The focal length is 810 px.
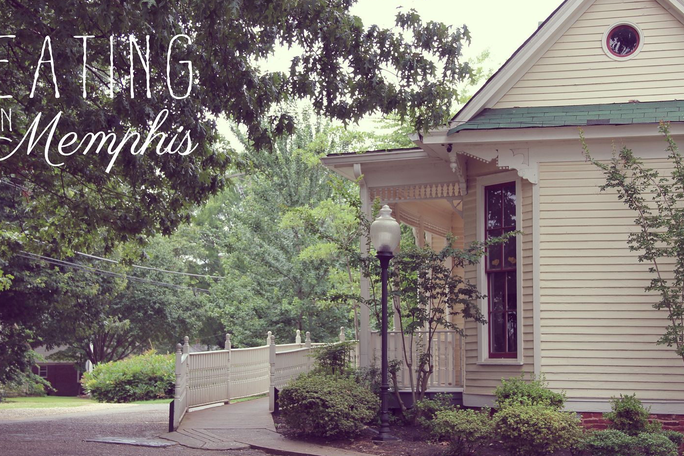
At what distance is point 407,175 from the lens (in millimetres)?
14379

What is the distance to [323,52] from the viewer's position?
11132 mm

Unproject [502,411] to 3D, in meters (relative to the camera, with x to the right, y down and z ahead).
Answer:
(2.06, 2.35, 10.25)

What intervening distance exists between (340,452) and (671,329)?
4745 millimetres

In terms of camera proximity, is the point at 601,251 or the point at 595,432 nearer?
the point at 595,432

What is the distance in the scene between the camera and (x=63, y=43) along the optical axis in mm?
10019

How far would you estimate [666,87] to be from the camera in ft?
41.2

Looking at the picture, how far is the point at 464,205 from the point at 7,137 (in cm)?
785

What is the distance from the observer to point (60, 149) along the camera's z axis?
40.7 ft

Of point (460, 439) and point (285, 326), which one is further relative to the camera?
point (285, 326)

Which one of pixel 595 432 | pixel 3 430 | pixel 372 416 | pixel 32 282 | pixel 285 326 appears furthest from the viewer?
pixel 285 326

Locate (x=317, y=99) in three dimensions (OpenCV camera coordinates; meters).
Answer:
(-0.34, -1.82, 11.46)

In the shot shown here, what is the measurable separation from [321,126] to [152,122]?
21.3m

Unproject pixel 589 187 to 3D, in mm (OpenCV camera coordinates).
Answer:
(3716, -615, 12035)

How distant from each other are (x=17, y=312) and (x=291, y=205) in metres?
10.3

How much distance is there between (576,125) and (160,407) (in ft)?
45.6

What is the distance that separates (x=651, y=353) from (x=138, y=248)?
9.87 m

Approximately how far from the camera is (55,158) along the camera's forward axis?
13426mm

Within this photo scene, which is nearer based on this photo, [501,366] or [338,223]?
[501,366]

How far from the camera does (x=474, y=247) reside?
1214cm

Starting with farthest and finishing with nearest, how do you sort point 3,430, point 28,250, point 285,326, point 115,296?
point 115,296
point 285,326
point 28,250
point 3,430

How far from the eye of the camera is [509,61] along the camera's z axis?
42.6 feet

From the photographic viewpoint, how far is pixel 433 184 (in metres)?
14.1
